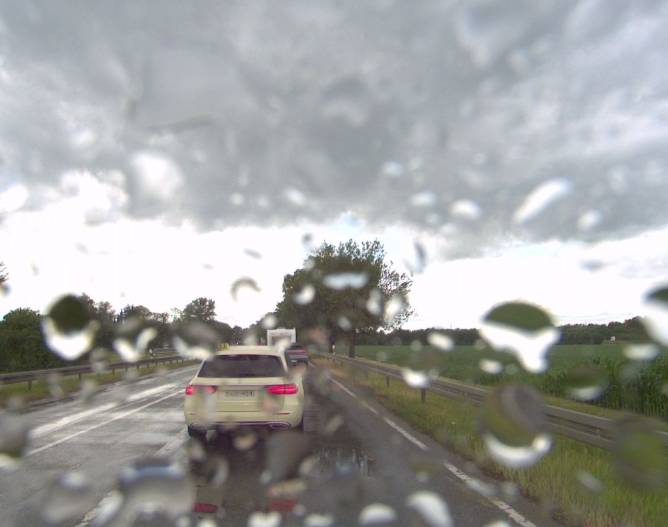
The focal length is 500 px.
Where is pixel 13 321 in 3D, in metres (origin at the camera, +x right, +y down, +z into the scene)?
(-25.80, 4.51, 37.78)

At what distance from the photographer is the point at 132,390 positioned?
1616 centimetres

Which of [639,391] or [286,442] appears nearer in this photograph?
[286,442]

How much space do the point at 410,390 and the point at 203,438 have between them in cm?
929

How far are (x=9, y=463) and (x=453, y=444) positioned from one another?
5.96 metres

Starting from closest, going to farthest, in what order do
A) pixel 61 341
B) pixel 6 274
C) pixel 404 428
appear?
pixel 404 428
pixel 61 341
pixel 6 274

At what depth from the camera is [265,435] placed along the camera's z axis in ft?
22.1

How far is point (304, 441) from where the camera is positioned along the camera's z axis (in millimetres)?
6829

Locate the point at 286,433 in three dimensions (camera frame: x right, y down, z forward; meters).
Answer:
(-0.68, 2.35, 6.76)

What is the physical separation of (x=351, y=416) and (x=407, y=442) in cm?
280

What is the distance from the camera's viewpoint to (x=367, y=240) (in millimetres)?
48572

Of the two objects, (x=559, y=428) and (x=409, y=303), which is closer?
(x=559, y=428)

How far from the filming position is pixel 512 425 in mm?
8532

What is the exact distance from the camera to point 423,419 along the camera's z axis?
350 inches

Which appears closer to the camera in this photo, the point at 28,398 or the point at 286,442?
the point at 286,442

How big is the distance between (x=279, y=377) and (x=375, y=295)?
114ft

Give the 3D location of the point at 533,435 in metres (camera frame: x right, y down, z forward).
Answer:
(3.03, 2.62, 7.76)

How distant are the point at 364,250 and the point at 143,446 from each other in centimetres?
4338

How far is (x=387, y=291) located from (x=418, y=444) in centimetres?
3912

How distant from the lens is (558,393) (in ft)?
67.2

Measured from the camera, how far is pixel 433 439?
24.6 feet

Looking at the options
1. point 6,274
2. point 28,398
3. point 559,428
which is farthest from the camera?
point 6,274

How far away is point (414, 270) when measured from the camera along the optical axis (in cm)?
4572
